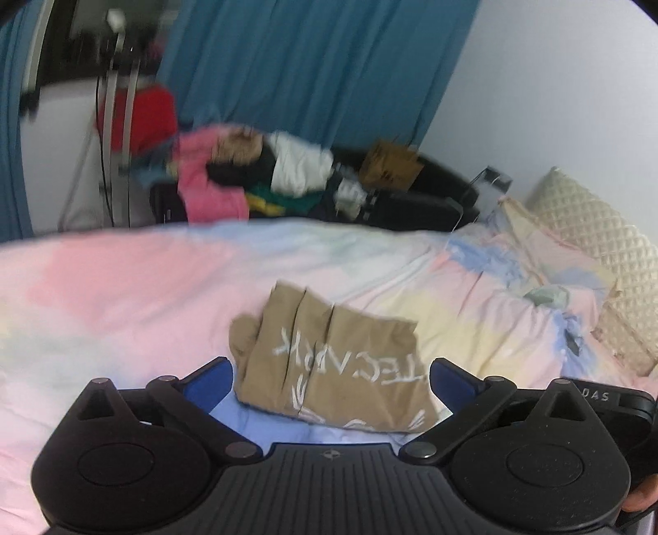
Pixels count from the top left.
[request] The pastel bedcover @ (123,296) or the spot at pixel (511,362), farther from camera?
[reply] Farther: the spot at pixel (511,362)
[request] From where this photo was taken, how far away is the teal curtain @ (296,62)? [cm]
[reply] Depth: 120.4 cm.
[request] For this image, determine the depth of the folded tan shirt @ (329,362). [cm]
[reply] Approximately 38.5 cm.
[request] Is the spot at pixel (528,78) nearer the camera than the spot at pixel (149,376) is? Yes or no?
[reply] no
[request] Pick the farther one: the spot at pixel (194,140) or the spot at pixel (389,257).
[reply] The spot at pixel (194,140) is the farther one.
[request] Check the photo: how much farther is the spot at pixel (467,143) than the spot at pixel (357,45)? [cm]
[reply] That's about 30.1 cm.
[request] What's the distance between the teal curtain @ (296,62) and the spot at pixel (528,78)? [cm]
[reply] Roughly 123.2 cm.
